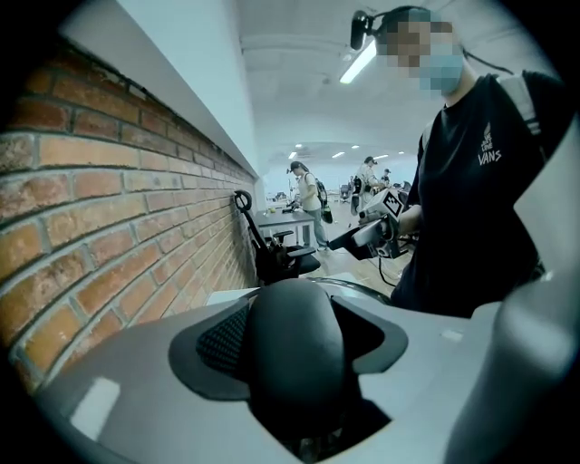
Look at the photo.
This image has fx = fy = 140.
**Depth check: which is nearer the camera, the surface at (254, 253) or the rounded black lid handle at (292, 349)?**
The closer one is the rounded black lid handle at (292, 349).

**What's the z-distance of the surface at (294, 108) from the camera? No need to be exact.**
Roughly 2.3 meters from the viewpoint.

**how far away is the surface at (314, 159) from the rounded black lid handle at (292, 349)
No need to be exact.**
Just about 5.3 meters.

**In terms of distance from the camera, does the surface at (314, 159) exceed the surface at (244, 285)? Write 1 for yes and 0 for no.**
1

**Tell me if the surface at (323, 266) is farther away than the surface at (339, 178). Write 1 for yes and 0 for no.**
0

**From the camera, how far is the surface at (231, 225)? No need to be exact.**
Estimated at 0.9 meters.

**How far do you reckon the surface at (231, 225) is from the surface at (254, 253)? No need to be exact.**
About 0.7 meters apart.

